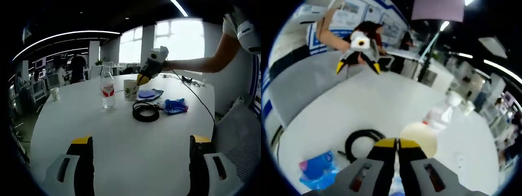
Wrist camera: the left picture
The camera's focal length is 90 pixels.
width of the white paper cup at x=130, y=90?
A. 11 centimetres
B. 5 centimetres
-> B
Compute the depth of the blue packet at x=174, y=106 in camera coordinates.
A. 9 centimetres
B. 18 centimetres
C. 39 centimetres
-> C
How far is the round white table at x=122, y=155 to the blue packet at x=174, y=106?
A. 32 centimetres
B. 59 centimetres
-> A
